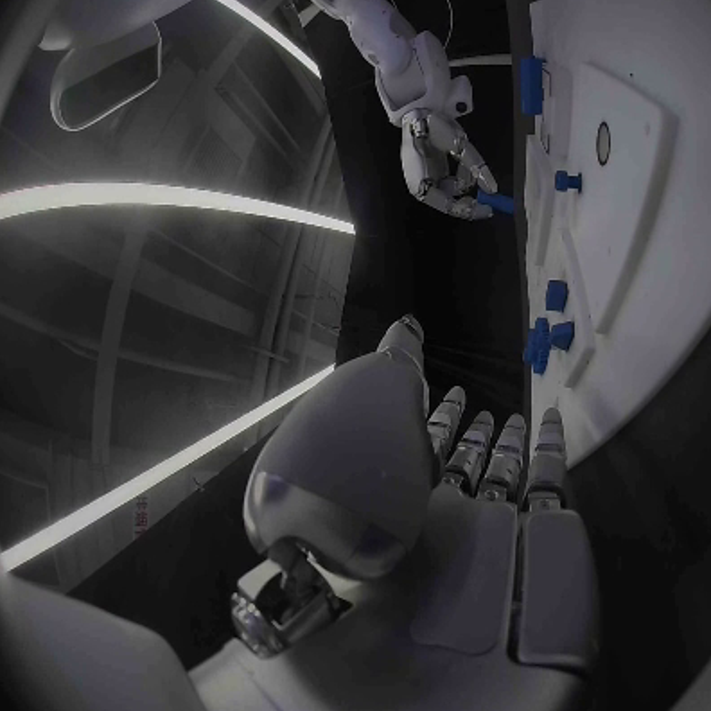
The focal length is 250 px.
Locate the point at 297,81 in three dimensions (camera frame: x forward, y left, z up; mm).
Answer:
(2209, 832, 2693)

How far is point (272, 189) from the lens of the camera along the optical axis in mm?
2367

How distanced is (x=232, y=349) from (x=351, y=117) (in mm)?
2010

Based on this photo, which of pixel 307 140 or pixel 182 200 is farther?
pixel 307 140

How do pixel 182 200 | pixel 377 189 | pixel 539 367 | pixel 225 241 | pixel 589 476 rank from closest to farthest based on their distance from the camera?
pixel 589 476, pixel 539 367, pixel 182 200, pixel 377 189, pixel 225 241

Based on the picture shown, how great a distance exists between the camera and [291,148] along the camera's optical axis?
2.447m

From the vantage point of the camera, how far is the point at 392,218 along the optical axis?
5.259ft

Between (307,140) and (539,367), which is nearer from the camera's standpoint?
(539,367)

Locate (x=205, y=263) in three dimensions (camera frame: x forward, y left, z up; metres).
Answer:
(1.946, 1.401, 0.649)

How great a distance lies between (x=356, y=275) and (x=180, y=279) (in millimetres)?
1550

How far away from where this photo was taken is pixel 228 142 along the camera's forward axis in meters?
1.835

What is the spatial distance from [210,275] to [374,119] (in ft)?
5.798

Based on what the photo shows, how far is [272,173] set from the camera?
232.0cm

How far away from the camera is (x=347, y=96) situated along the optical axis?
1.161 m

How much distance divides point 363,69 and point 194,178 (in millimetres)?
1631

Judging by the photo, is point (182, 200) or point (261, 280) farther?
point (261, 280)

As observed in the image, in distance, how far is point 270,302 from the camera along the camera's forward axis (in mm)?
2570

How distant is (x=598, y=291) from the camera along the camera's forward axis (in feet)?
0.298

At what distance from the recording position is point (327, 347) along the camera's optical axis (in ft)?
11.438

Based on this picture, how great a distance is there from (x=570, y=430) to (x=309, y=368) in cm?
320.6

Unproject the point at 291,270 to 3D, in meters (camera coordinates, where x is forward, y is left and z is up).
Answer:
(2.602, 0.725, 0.753)

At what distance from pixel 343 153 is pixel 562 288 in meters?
1.688

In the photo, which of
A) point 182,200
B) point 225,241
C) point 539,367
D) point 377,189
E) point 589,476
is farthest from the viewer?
point 225,241
